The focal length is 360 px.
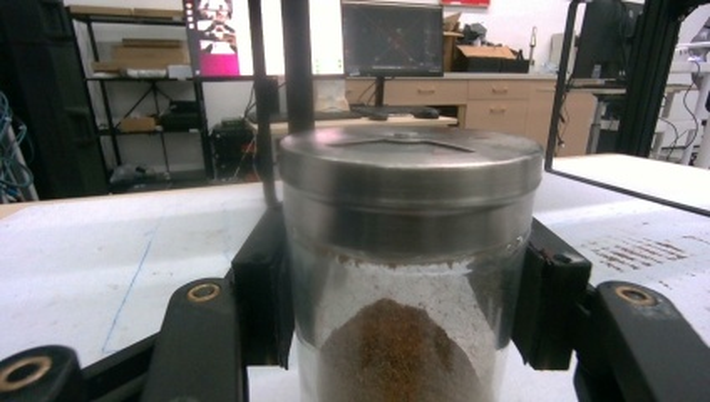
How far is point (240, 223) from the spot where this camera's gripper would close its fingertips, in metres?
0.216

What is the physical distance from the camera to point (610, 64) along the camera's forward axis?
176.5cm

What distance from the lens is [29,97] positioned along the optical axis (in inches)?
67.77

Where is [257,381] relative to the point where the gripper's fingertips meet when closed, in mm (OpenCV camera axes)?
(-48, 63, 29)

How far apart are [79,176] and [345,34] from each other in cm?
154.9

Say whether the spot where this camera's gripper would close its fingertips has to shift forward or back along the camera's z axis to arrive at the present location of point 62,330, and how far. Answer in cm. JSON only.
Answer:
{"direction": "forward", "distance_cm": 5.9}

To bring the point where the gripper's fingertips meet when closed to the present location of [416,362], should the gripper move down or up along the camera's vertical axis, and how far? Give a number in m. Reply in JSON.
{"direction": "down", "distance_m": 0.018}

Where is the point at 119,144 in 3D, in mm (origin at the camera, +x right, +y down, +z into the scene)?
(-1826, -444, 2796)

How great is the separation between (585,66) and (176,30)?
265.6 centimetres

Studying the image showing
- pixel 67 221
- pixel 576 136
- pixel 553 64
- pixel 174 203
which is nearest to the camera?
pixel 67 221

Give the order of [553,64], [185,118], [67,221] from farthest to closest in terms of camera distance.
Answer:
[553,64] → [185,118] → [67,221]

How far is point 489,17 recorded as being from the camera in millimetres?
3090

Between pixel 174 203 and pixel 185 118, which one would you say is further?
pixel 185 118

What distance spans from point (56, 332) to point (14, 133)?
7.151ft

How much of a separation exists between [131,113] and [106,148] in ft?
1.083

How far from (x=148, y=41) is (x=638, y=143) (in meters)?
2.843

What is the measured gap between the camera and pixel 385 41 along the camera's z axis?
5.319 feet

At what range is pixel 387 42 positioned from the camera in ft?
5.327

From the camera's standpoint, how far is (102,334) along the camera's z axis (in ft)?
0.557

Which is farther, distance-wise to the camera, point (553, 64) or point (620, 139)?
point (553, 64)

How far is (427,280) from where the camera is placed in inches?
2.14

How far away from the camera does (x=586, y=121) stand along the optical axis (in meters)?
2.093

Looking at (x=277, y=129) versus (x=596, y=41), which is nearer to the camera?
(x=277, y=129)

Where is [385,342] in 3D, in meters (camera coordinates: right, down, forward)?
(0.005, 0.022, 0.058)

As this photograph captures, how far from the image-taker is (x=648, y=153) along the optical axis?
1.263m

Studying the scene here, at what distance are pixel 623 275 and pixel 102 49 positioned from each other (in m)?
3.323

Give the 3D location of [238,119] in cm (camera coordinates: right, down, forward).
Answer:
(-93.7, -66.0, 290.8)
